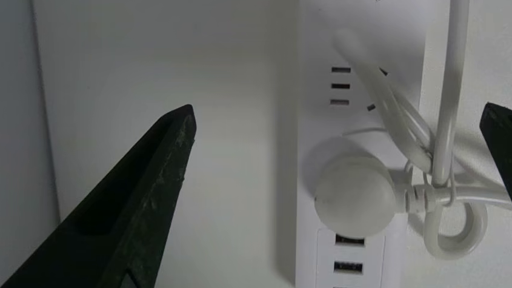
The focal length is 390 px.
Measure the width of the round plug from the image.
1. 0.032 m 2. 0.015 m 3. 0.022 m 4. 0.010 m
1
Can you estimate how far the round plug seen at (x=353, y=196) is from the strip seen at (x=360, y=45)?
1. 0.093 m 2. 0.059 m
2
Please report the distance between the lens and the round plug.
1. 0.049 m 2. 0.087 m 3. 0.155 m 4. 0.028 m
3
